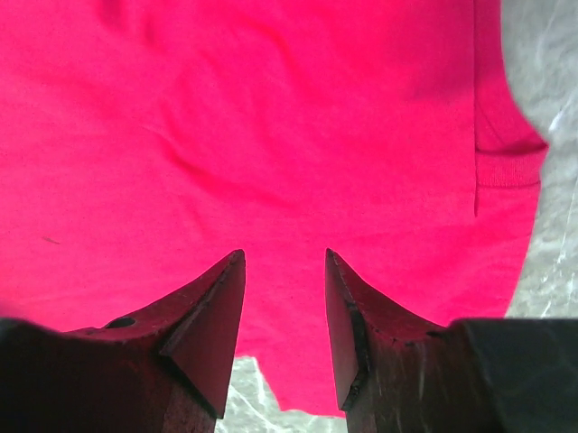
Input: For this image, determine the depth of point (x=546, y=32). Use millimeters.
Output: The estimated depth of point (x=546, y=32) from the camera is 170 mm.
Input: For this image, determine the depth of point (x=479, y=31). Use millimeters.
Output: The estimated depth of point (x=479, y=31) from the camera is 172 mm.
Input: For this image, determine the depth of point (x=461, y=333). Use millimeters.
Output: The estimated depth of point (x=461, y=333) from the camera is 33 mm.
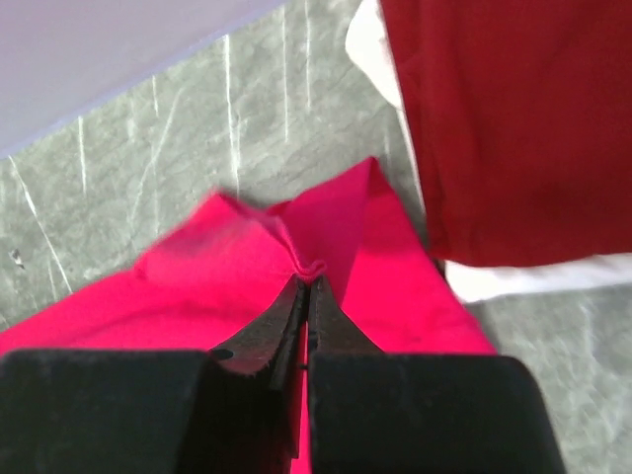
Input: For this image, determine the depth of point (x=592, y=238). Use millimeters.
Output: The estimated depth of point (x=592, y=238) from the camera is 192 mm.
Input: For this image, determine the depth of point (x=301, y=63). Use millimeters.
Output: The estimated depth of point (x=301, y=63) from the camera is 262 mm.
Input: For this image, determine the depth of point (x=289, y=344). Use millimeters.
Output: The estimated depth of point (x=289, y=344) from the camera is 85 mm.
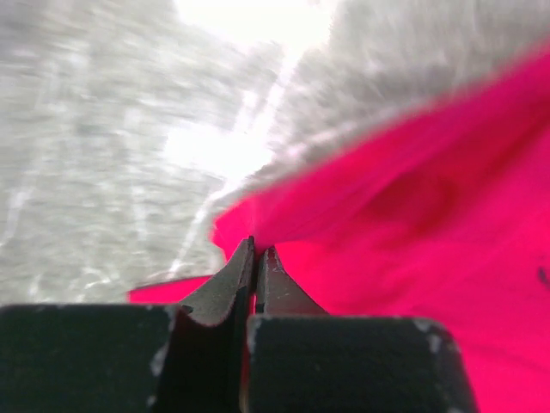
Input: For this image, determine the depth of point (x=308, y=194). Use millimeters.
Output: The estimated depth of point (x=308, y=194) from the camera is 216 mm.
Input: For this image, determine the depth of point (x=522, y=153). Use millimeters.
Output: The estimated depth of point (x=522, y=153) from the camera is 182 mm.
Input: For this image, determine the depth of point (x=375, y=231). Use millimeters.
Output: The estimated depth of point (x=375, y=231) from the camera is 221 mm.
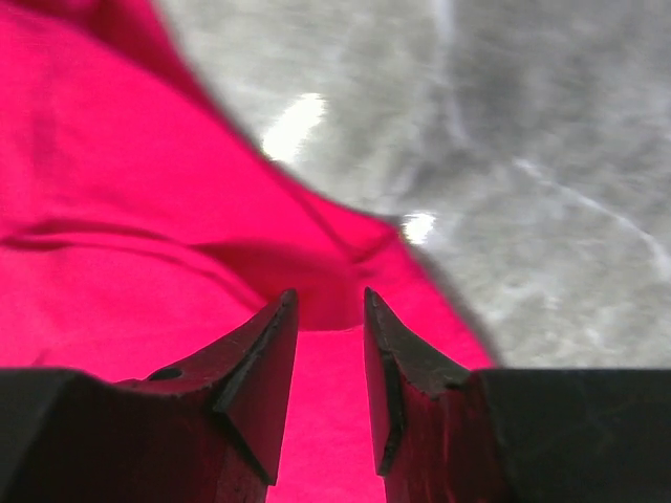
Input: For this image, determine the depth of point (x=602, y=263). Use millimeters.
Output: The estimated depth of point (x=602, y=263) from the camera is 174 mm.
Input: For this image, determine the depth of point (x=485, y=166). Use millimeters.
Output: The estimated depth of point (x=485, y=166) from the camera is 164 mm.
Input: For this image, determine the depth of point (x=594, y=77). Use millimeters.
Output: The estimated depth of point (x=594, y=77) from the camera is 142 mm.
